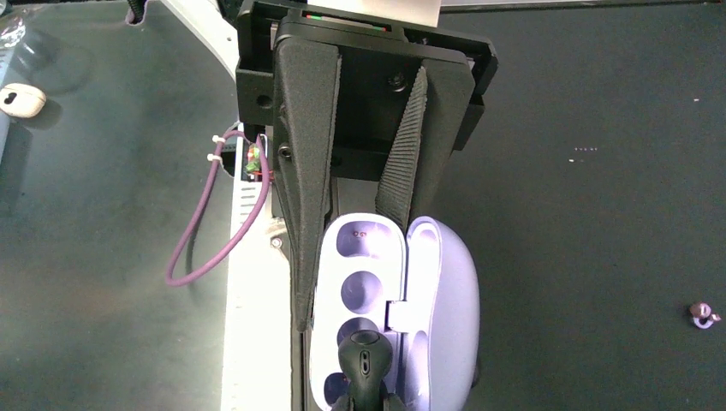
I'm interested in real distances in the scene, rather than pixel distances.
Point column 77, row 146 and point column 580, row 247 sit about sixty-five centimetres from each other.
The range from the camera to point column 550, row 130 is fifty centimetres.
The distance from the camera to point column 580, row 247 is forty-four centimetres.
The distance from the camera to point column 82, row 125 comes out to fifty centimetres.
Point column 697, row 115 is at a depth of fifty-one centimetres.
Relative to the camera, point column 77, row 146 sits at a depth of forty-eight centimetres.
